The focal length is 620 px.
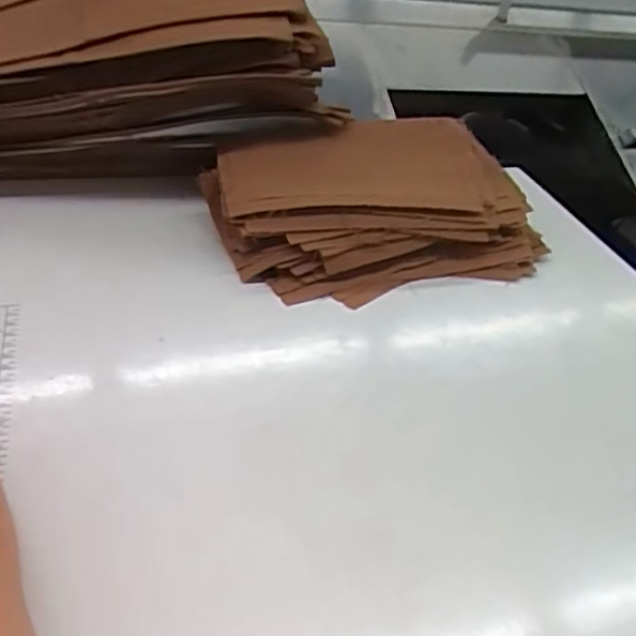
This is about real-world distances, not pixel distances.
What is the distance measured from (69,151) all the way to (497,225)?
353 mm

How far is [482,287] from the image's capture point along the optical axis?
494 millimetres

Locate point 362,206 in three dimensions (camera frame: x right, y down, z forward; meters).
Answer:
(0.034, -0.085, 0.474)

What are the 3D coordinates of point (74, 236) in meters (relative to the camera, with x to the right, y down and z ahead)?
(-0.179, -0.060, 0.458)

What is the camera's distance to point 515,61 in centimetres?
99.5

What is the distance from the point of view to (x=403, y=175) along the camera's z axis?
496mm

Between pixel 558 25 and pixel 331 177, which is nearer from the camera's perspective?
pixel 331 177

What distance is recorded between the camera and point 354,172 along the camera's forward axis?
0.48m

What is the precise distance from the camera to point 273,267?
0.46m

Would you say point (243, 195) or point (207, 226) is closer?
point (243, 195)

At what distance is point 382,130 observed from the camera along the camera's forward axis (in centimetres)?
53.4

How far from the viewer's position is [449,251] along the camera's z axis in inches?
19.52

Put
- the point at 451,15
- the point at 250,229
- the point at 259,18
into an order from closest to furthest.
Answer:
1. the point at 250,229
2. the point at 259,18
3. the point at 451,15

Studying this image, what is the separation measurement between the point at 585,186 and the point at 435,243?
158.0cm

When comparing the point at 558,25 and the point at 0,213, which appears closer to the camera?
the point at 0,213

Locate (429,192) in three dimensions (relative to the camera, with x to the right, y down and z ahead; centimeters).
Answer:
(8.9, -10.0, 49.4)

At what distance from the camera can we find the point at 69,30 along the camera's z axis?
487 millimetres

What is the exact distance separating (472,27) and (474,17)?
14 mm

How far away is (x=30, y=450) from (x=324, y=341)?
23.8 centimetres

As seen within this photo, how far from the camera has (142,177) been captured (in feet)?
1.82

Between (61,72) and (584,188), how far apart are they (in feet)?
5.63

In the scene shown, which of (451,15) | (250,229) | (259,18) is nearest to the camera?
(250,229)

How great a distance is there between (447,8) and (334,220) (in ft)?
2.19
